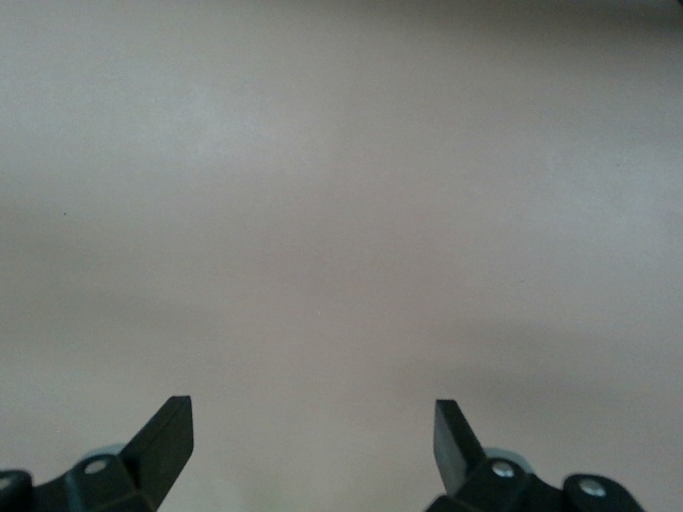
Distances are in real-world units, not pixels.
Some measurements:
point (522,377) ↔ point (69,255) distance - 69.1 cm.
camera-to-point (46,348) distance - 63.9 cm.
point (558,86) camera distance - 53.1 cm.
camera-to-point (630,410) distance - 58.7 cm.
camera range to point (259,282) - 59.9 cm.
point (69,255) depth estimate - 61.4 cm.
